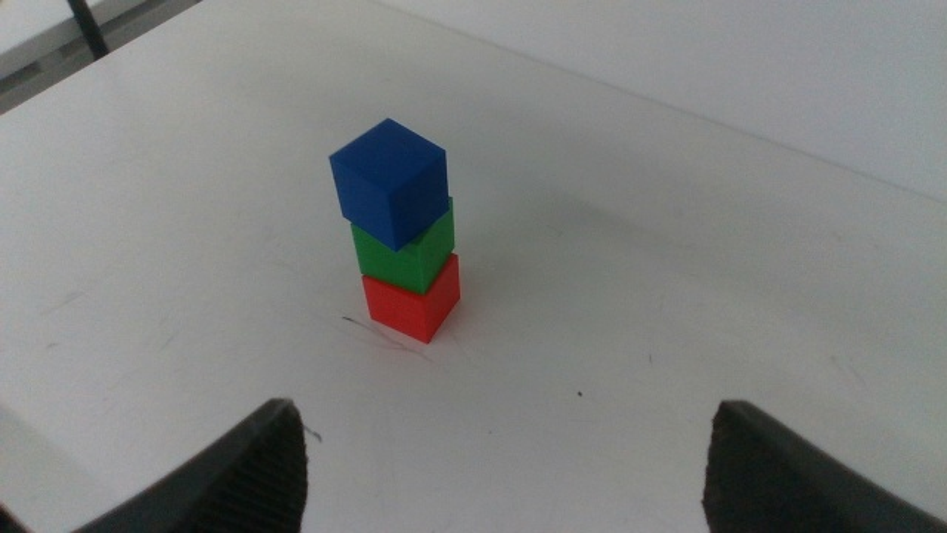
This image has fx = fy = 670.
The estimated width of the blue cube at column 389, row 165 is 7.5 cm.
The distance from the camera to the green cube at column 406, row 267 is 44.2 cm.
